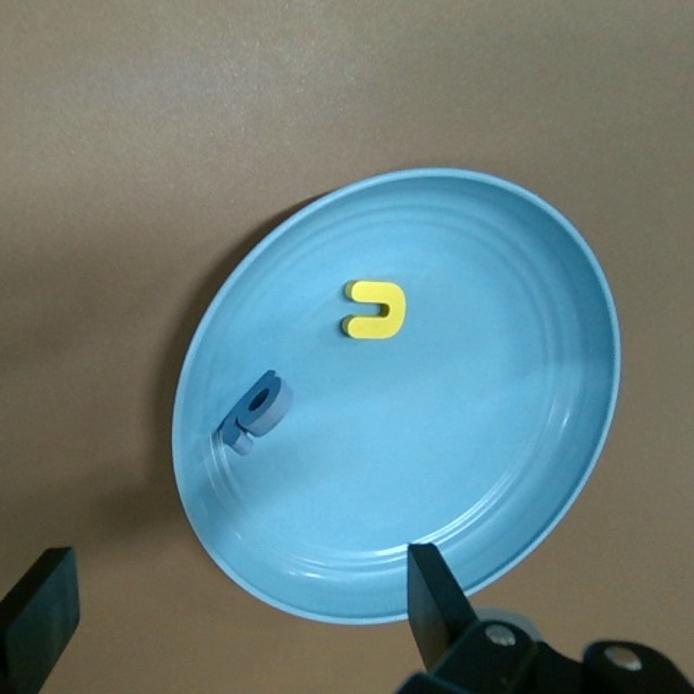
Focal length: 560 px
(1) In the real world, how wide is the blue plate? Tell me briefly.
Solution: The true width of the blue plate is 193 mm.
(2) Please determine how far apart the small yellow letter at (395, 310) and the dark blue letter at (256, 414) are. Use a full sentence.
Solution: The Euclidean distance from the small yellow letter at (395, 310) to the dark blue letter at (256, 414) measures 70 mm.
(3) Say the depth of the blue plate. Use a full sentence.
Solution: From the viewpoint of this photo, the blue plate is 265 mm away.
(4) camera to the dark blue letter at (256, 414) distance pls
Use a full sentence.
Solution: The depth of the dark blue letter at (256, 414) is 212 mm.
